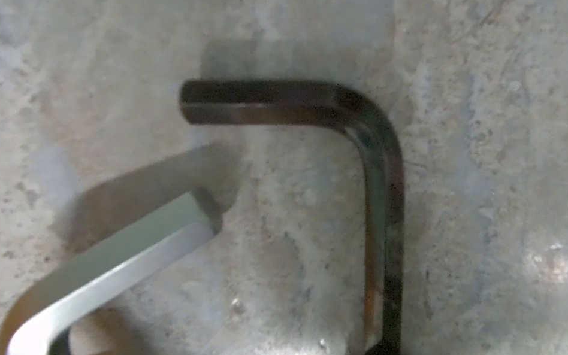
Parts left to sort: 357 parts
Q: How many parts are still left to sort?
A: 357 parts
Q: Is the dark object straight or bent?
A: Bent
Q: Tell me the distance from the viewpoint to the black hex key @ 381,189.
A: It's roughly 79mm from the lens.
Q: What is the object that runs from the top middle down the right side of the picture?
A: It is a hex key.
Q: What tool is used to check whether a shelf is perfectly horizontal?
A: A spirit level
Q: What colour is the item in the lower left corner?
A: The item in the lower left corner is silver.
